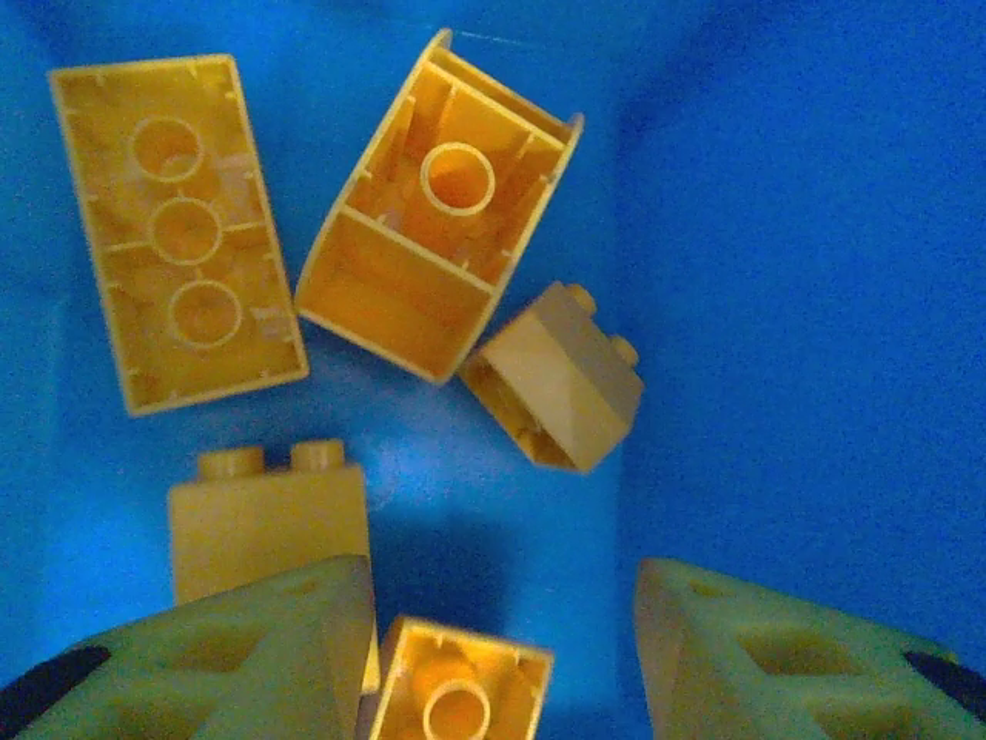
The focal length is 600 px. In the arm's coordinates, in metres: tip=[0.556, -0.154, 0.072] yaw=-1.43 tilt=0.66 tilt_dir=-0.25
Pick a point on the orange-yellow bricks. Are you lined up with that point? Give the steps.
Orange-yellow bricks: at (439, 207)
Where the gripper would land if it went straight down: (444, 543)
Offset right in the picture ~ -0.009 m
Offset up in the picture ~ 0.065 m
Picture right, in the arm's axes = (cos(yaw), sin(yaw)) = (cos(-1.43), sin(-1.43)) = (0.140, -0.990)
Picture up, in the arm's axes = (-sin(yaw), cos(yaw)) = (0.990, 0.140)
Move = offset right * picture right + offset up * picture up = -0.009 * (0.140, -0.990) + 0.065 * (0.990, 0.140) = (0.063, 0.018) m
Goal = tip + move = (0.556, -0.154) + (0.063, 0.018) = (0.619, -0.136) m
Length of the move = sqrt(0.063**2 + 0.018**2) = 0.066 m
Lined up (within 0.02 m)? 0.066 >= 0.02, so no
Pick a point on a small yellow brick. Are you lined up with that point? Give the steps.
Small yellow brick: at (456, 689)
Where the gripper would land if it went straight down: (444, 543)
Offset right in the picture ~ -0.002 m
Offset up in the picture ~ -0.025 m
Picture right, in the arm's axes = (cos(yaw), sin(yaw)) = (cos(-1.43), sin(-1.43)) = (0.140, -0.990)
Picture up, in the arm's axes = (-sin(yaw), cos(yaw)) = (0.990, 0.140)
Move = offset right * picture right + offset up * picture up = -0.002 * (0.140, -0.990) + (-0.025) * (0.990, 0.140) = (-0.025, -0.002) m
Goal = tip + move = (0.556, -0.154) + (-0.025, -0.002) = (0.531, -0.156) m
Length of the move = sqrt((-0.025)**2 + (-0.002)**2) = 0.025 m
Lined up (within 0.02 m)? 0.025 >= 0.02, so no
